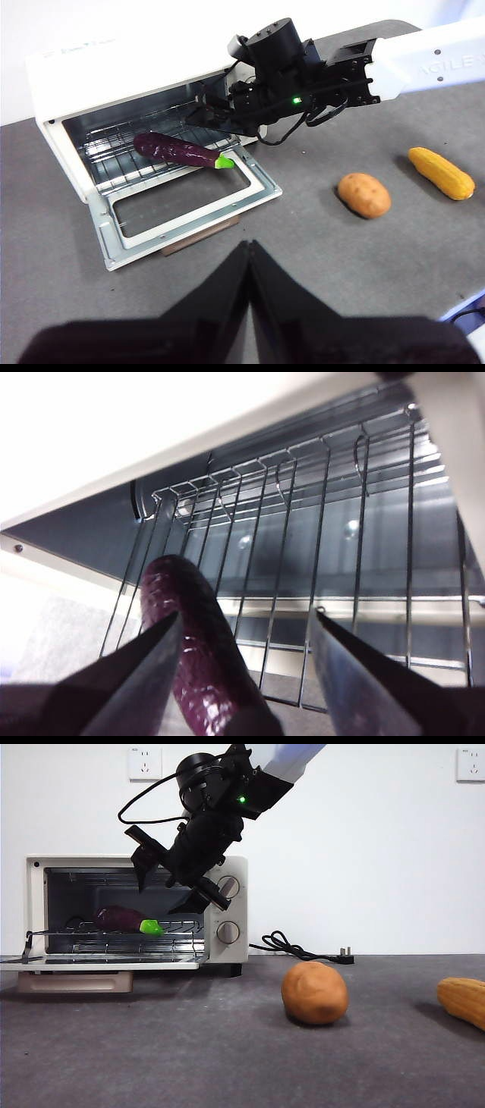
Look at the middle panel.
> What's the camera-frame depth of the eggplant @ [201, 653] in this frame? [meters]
0.157 m
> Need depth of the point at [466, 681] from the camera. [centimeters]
16.3 cm
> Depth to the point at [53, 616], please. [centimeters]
52.2 cm
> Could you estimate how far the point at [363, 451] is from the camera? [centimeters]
24.9 cm
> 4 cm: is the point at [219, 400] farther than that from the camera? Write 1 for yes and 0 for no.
1
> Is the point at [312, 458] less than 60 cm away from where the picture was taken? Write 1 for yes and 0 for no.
1
